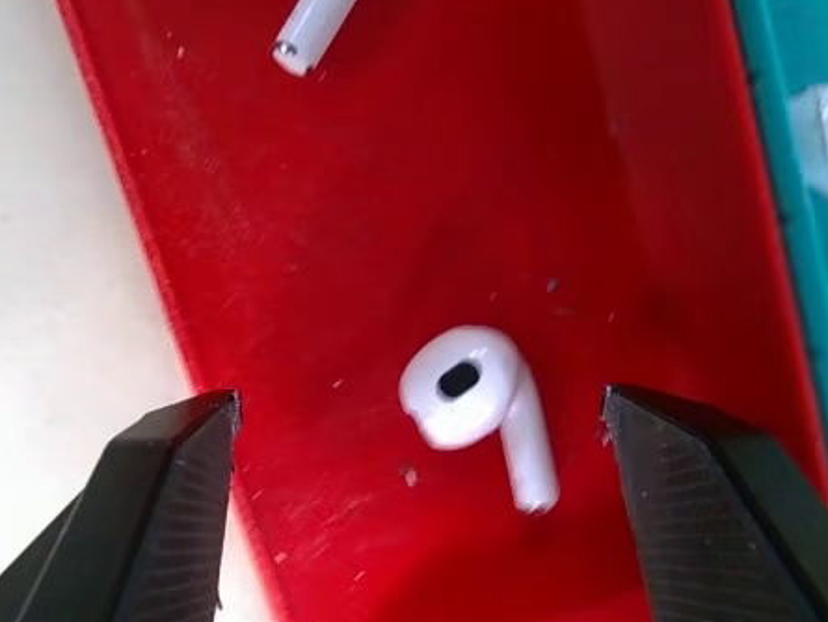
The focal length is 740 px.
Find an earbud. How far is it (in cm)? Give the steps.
Pixel: (466, 388)
Edges: (434, 341), (550, 506)
Apparent span = √((550 − 434)² + (506 − 341)²) = 202 px
Real span ≈ 3.4 cm
Distance = focal length × real span ÷ apparent span = 740 × 3.4 ÷ 202 = 12.5 cm
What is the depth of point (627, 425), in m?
0.099
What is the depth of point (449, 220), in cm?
12.3
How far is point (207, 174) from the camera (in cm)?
12.1
